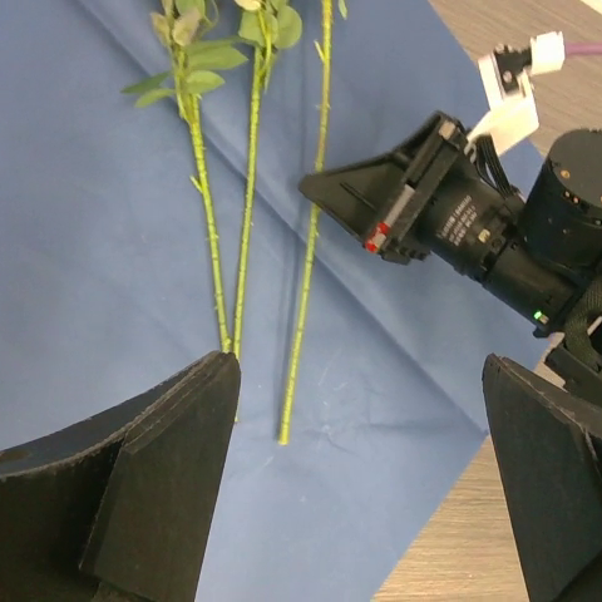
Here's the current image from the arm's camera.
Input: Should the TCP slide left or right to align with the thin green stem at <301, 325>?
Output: Left
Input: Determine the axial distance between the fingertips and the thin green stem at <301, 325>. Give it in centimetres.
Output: 16.3 centimetres
